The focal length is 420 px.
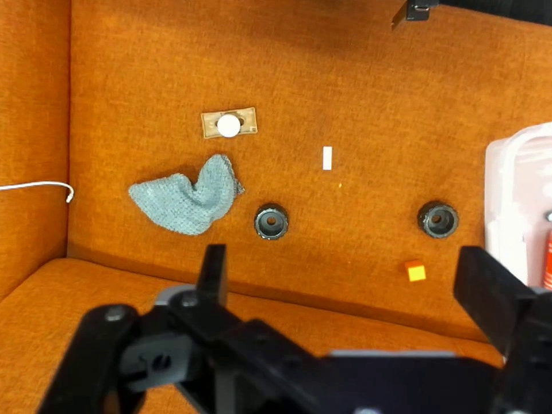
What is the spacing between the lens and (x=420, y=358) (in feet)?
0.311

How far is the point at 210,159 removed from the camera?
684 mm

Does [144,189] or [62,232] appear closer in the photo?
[144,189]

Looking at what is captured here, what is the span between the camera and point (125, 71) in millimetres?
706

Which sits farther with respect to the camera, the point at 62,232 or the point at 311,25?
the point at 62,232

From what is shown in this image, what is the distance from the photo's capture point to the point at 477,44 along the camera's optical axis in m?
0.671

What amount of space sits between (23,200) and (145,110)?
248mm

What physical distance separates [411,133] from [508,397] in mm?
671

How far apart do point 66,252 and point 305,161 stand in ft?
1.597

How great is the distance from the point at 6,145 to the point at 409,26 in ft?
2.130

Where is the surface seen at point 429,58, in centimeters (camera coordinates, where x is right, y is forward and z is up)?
(24.4, 67.7, 23.6)

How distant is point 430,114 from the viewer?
0.692m

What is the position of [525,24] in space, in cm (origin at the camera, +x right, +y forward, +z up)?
(38.7, 66.6, 28.3)

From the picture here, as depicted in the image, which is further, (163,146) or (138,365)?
(163,146)

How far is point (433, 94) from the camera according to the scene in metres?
0.686

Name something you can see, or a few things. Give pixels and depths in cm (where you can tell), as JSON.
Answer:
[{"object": "white strip", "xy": [326, 158], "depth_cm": 72.0}, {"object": "clear bin", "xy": [498, 196]}, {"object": "grey cloth", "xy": [185, 198], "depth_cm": 68.4}, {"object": "white knob", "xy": [229, 126], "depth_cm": 70.5}, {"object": "orange cube", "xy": [415, 272], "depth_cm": 72.9}]

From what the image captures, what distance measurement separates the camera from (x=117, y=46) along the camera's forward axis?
2.291 ft

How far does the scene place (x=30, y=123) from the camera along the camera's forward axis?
0.658m
